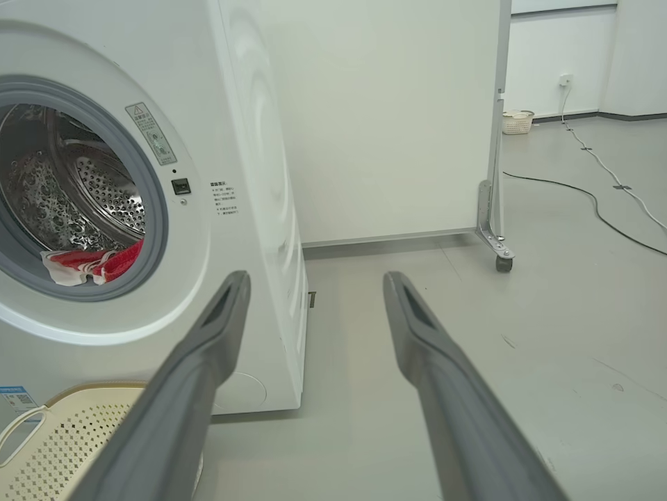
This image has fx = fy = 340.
Prompt: Can you tell me which is farther away, pixel column 597, row 56 or pixel column 313, row 56?
Response: Looks like pixel column 597, row 56.

Prompt: How far is pixel column 369, row 291 to pixel column 256, row 323, in centimetres?
Response: Straight line: 52.8 centimeters.

Prompt: How far off is pixel column 256, row 323 from whoever took this picture, in centimetres?
Response: That's 51.7 centimeters.

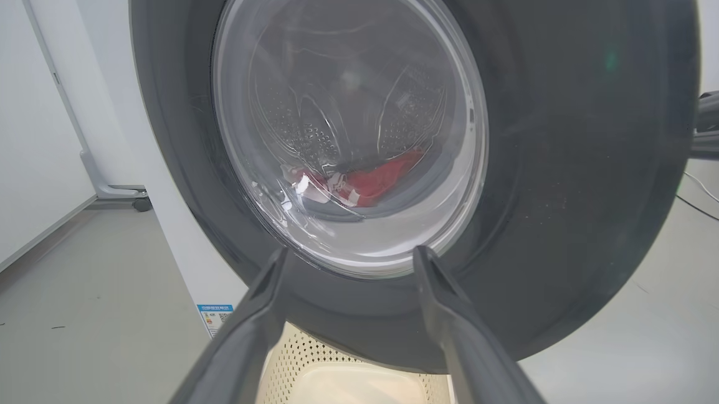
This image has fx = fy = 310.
Prompt: Can you tell me which is farther away, pixel column 590, row 385 or pixel column 142, row 394?
Response: Looks like pixel column 590, row 385.

Prompt: How far is pixel column 142, row 394 to pixel column 243, row 83, in centimetres?
Response: Straight line: 53.0 centimeters.

Prompt: How far off is pixel column 147, row 70 from whoever took this picture, in centimetres?
Response: That's 27.5 centimeters.

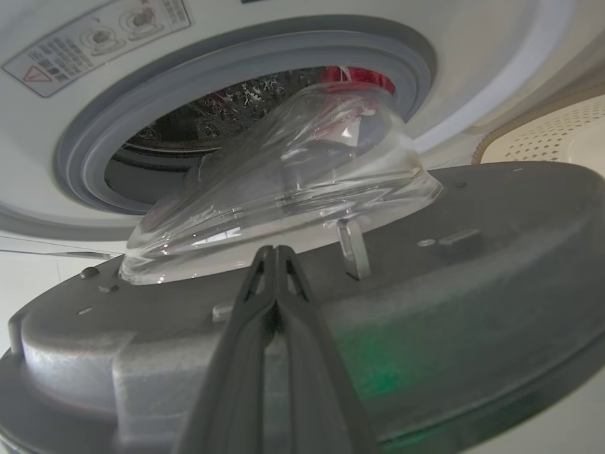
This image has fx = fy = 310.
Prompt: Can you tell me which is farther away, pixel column 347, row 27 or pixel column 486, row 120?
Response: Looks like pixel column 486, row 120.

Prompt: How far is pixel column 215, row 73 to pixel column 486, row 120, in centimetres?
Response: Straight line: 25.7 centimeters.

Prompt: How far off is pixel column 481, row 63 from whoever took this picture, in centimetres?
Response: That's 22.6 centimeters.

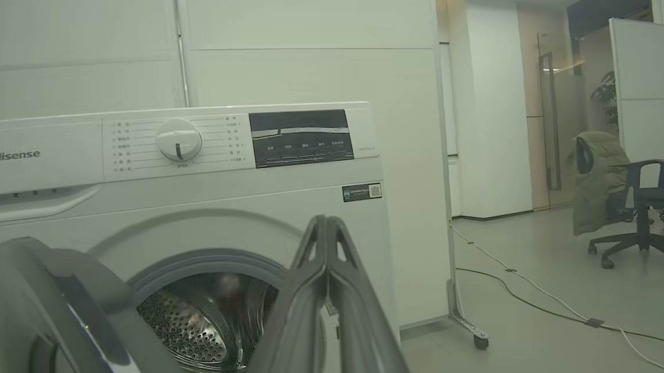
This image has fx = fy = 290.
Prompt: Can you tell me which is farther away, pixel column 63, row 154 or pixel column 170, row 28?
Response: Looks like pixel column 170, row 28.

Prompt: How far is pixel column 170, row 28 to pixel column 506, row 112, in centimetres?
Response: Straight line: 297.4 centimeters.

Prompt: How far off is pixel column 234, row 125 from whoever took this picture, in centimetres?
Response: That's 38.7 centimeters.

